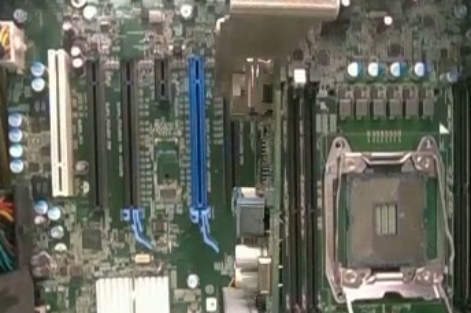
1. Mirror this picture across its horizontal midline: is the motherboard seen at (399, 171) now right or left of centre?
Right
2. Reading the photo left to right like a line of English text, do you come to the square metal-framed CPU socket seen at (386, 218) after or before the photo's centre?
After
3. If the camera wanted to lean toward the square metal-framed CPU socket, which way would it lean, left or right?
Right
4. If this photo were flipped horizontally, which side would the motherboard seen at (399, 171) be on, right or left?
Left
